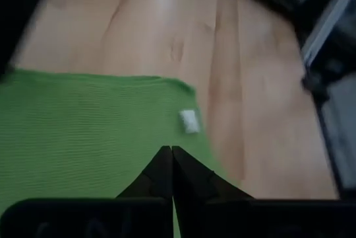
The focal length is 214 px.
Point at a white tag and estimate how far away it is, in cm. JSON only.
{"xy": [188, 120], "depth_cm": 21.8}
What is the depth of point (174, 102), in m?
0.223
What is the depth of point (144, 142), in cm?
19.1
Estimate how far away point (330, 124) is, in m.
0.330
